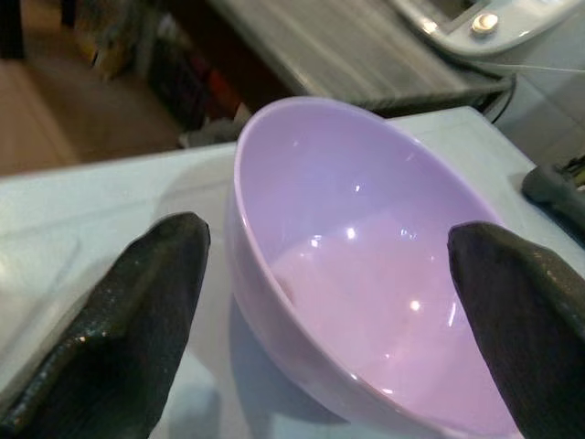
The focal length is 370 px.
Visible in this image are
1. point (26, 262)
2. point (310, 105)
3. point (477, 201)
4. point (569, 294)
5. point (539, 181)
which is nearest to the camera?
point (569, 294)

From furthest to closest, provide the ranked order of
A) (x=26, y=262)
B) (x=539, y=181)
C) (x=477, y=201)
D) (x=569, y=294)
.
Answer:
(x=539, y=181) → (x=477, y=201) → (x=26, y=262) → (x=569, y=294)

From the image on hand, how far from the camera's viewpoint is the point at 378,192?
0.197 meters

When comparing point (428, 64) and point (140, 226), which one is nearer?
point (140, 226)

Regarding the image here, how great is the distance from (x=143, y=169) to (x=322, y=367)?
13.2 centimetres

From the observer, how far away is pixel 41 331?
4.58 inches

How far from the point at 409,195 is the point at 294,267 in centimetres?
7.2

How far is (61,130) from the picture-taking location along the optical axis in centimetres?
105.1

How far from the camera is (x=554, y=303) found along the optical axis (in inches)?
2.48

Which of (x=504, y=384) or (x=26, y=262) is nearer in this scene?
(x=504, y=384)

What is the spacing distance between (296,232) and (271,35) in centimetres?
23.8

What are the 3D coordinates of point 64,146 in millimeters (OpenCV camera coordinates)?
(-631, -182, 1021)

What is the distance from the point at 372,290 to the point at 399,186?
5.7 centimetres

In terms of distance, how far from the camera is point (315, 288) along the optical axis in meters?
0.187

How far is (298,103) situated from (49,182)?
0.349 feet

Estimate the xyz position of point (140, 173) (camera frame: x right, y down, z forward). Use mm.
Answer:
(-72, -19, 176)

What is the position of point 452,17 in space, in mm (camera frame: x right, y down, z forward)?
(256, -310, 587)

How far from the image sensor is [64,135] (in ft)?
3.426

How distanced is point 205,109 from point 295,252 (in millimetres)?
1085

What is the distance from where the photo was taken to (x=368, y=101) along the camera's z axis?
14.42 inches

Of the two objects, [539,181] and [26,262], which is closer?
[26,262]

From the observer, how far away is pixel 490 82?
27.15 inches

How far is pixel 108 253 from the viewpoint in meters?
0.143
